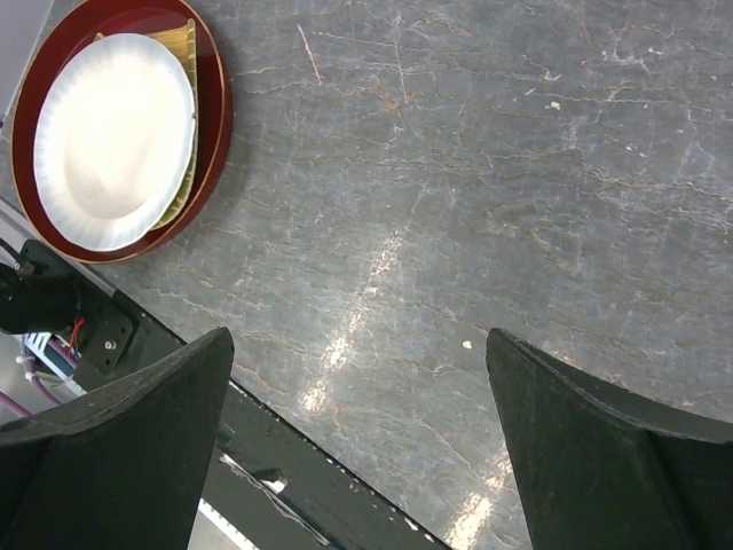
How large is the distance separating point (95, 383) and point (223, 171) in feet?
0.898

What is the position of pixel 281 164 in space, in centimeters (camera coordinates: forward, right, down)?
(43.2, -8.0, -10.7)

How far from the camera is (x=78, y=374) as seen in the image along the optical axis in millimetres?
500

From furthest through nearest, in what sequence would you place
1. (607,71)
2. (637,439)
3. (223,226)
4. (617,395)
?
(223,226), (607,71), (617,395), (637,439)

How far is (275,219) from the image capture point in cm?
43.1

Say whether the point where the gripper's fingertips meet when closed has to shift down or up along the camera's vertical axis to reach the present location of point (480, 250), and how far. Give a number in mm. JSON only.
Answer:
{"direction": "up", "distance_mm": 42}

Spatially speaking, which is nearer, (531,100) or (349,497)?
(531,100)

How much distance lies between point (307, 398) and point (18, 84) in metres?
0.578

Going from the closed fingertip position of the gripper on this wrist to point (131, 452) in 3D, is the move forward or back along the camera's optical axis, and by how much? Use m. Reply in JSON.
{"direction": "back", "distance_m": 0.065}

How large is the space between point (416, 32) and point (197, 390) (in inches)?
14.97

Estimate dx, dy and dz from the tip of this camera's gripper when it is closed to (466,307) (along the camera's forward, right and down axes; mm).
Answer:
(219, 86, 5)

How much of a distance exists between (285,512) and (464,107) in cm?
39.1

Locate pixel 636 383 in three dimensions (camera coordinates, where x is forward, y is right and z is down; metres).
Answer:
(0.325, 0.199, 0.079)

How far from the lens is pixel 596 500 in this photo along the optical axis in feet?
0.264

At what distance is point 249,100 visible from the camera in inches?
17.66

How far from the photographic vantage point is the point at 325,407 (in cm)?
40.4

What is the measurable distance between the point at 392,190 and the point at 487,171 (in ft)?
0.268

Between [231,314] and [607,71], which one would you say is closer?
[607,71]

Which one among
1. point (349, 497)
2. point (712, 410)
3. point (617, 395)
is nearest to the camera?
point (617, 395)

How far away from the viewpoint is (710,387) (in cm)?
31.0

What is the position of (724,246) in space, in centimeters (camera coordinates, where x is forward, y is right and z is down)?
(31.1, 25.3, -2.0)

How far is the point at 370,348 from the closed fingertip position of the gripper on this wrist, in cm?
24.8

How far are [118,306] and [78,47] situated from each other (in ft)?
1.017

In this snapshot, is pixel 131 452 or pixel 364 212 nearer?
pixel 131 452

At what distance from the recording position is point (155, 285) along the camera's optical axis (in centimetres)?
47.6

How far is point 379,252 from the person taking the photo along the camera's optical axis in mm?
395

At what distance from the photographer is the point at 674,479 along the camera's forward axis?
6.0cm
